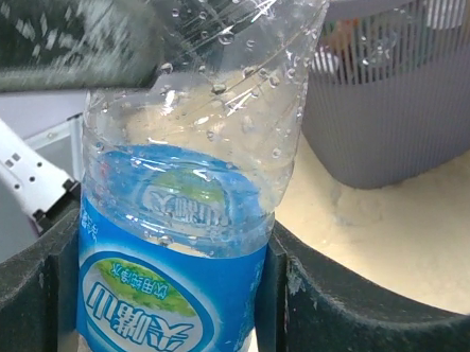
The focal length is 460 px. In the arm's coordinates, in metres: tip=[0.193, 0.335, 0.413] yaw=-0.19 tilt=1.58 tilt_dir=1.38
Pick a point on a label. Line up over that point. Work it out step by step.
Label: pixel (166, 309)
Where the gripper would land: (168, 215)
Error right in the image: about 0.009 m
Error up in the image: about -0.042 m
Image right, in the arm's axes = (cos(yaw), sin(yaw)) = (cos(-0.19), sin(-0.19)) = (0.982, -0.189)
Image up, in the arm's axes = (-sin(yaw), cos(yaw)) = (0.189, 0.982)
Move = error right * image right + error up * image up = 0.009 * (0.982, -0.189) + (-0.042) * (0.189, 0.982) = (0.001, -0.043) m
Target = tip + move = (0.193, 0.335) + (0.001, -0.043) = (0.194, 0.292) m
Length of the move = sqrt(0.001^2 + (-0.043)^2) = 0.043 m
Lined up before the move (within 0.02 m)? 0.043 >= 0.02, so no
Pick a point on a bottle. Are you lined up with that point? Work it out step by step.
Bottle: pixel (191, 140)
Where the gripper would land: (168, 215)
Error right in the image: about 0.025 m
Error up in the image: about -0.017 m (measured parallel to the ground, though from here the point appears above the landing spot)
Image right, in the arm's axes = (cos(yaw), sin(yaw)) = (cos(-0.19), sin(-0.19)) = (0.982, -0.189)
Image up, in the arm's axes = (-sin(yaw), cos(yaw)) = (0.189, 0.982)
Move = error right * image right + error up * image up = 0.025 * (0.982, -0.189) + (-0.017) * (0.189, 0.982) = (0.021, -0.021) m
Target = tip + move = (0.193, 0.335) + (0.021, -0.021) = (0.214, 0.314) m
Length of the move = sqrt(0.021^2 + (-0.021)^2) = 0.030 m
Lined up (within 0.02 m)? 0.030 >= 0.02, so no
